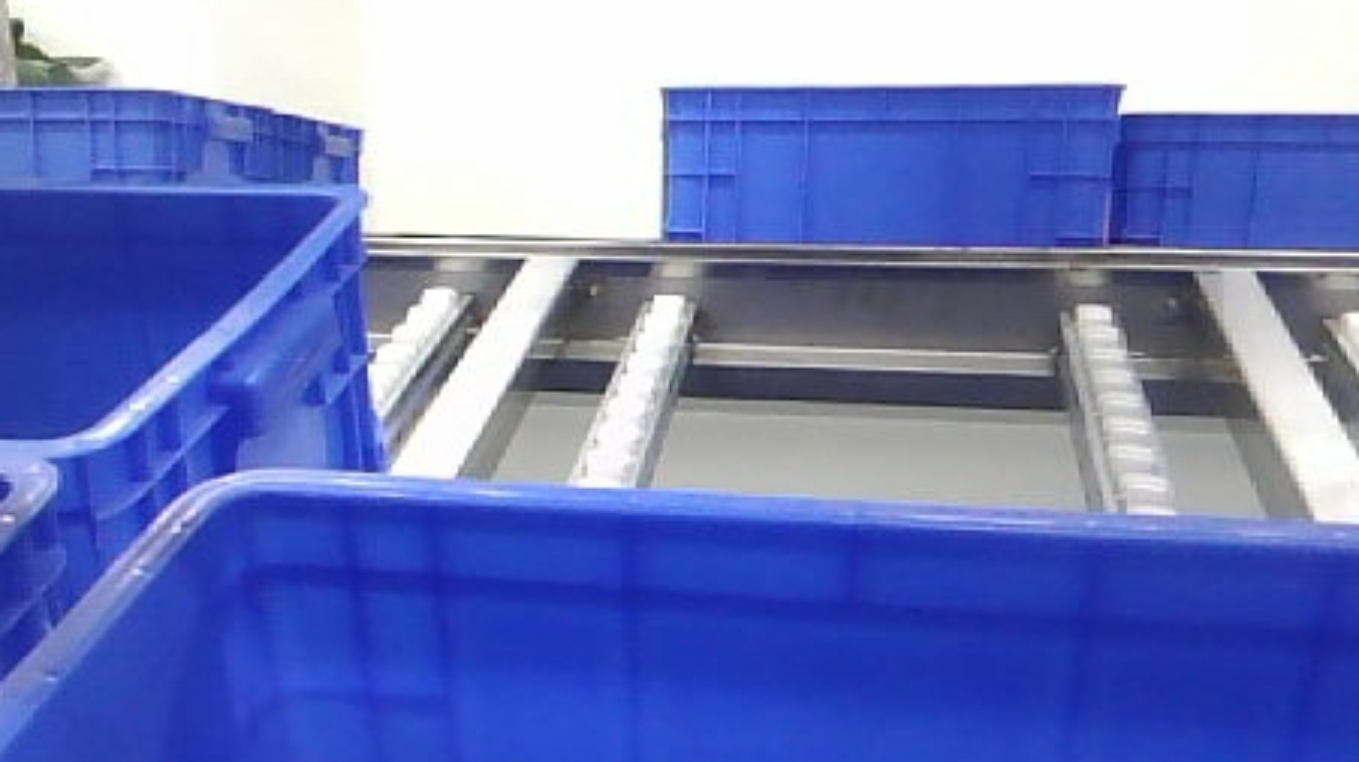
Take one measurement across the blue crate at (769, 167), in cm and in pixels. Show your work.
Real size ~ 41.7 cm
Edge pixels: (666, 168), (1109, 165)
Size in the image = sqrt((1109 - 666)**2 + (168 - 165)**2) = 443 px
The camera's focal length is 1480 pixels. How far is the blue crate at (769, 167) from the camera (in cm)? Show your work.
Distance from the camera = focal length * real size / size in the image = 1480 * 41.7 / 443 = 139.3 cm
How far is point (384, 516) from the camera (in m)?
0.479
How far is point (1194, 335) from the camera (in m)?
1.030
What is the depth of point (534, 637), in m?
0.489
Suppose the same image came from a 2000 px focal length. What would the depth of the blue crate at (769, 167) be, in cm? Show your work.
Distance from the camera = focal length * real size / size in the image = 2000 * 41.7 / 443 = 188.3 cm
